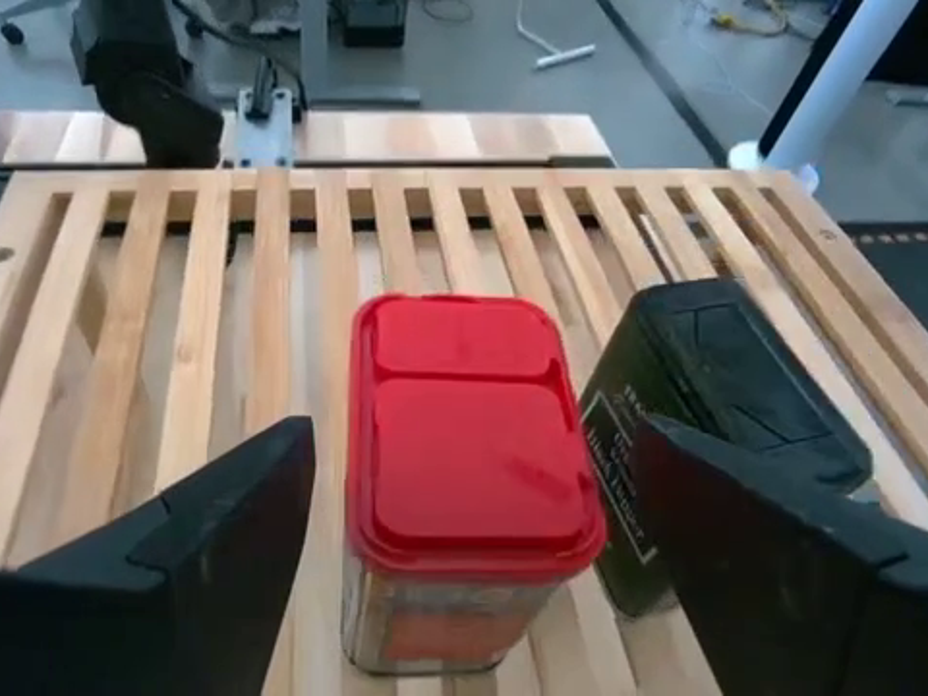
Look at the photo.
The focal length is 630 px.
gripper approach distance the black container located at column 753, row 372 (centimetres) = 2.8
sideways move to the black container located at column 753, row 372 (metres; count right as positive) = 0.061
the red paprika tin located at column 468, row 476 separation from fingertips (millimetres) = 6
